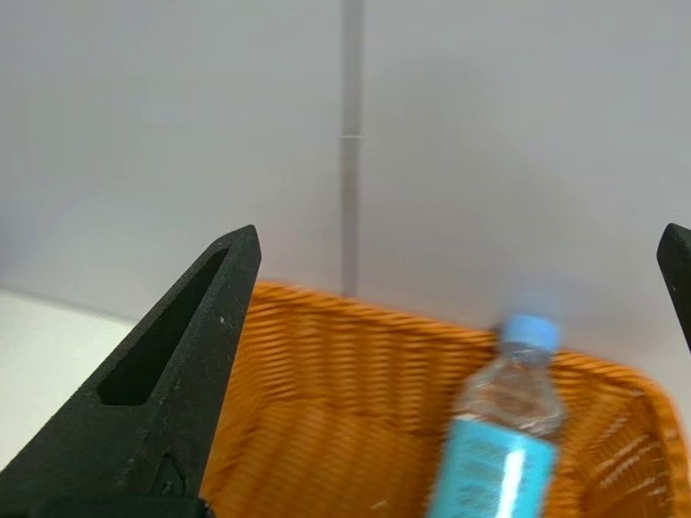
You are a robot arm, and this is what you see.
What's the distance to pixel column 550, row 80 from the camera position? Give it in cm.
22.3 cm
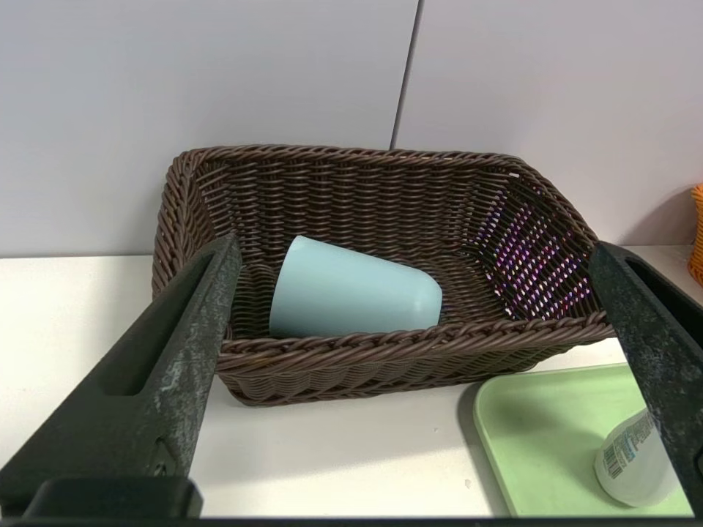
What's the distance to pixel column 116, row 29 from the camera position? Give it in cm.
30.0 cm
